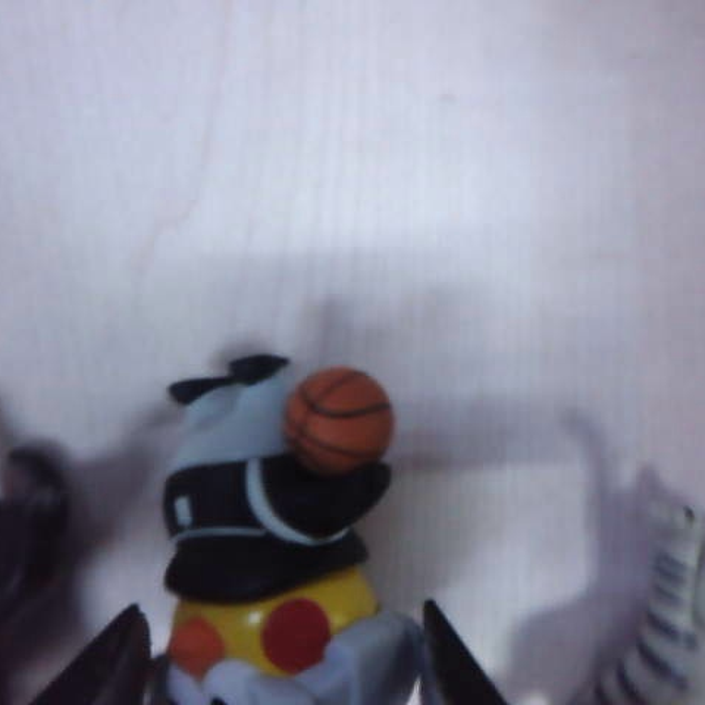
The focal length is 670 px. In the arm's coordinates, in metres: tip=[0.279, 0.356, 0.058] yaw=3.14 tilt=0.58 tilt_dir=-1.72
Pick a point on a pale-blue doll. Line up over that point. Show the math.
Pale-blue doll: at (272, 545)
Going straight down, the gripper lands at: (288, 610)
Error right in the image ≈ -0.002 m
Error up in the image ≈ 0.011 m
Image right, in the arm's axes = (cos(yaw), sin(yaw)) = (cos(3.14), sin(3.14)) = (-1.000, 0.002)
Image up, in the arm's axes = (-sin(yaw), cos(yaw)) = (-0.002, -1.000)
Move = error right × image right + error up × image up = -0.002 × (-1.000, 0.002) + 0.011 × (-0.002, -1.000) = (0.002, -0.011) m
Goal = tip + move = (0.279, 0.356) + (0.002, -0.011) = (0.281, 0.345) m
Distance to move = √(0.002² + (-0.011)²) = 0.011 m
Already lined up (within 0.02 m)? 0.011 < 0.02, so yes
